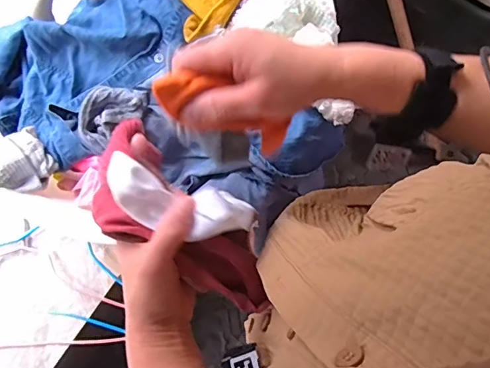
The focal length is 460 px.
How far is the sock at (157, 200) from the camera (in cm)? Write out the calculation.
Edges: (106, 171), (252, 228)
True span: about 12.4 cm
Span in the image = sqrt((252 - 106)^2 + (228 - 171)^2) = 157 px
Distance = focal length * true span / span in the image = 460 * 12.4 / 157 = 36.3 cm
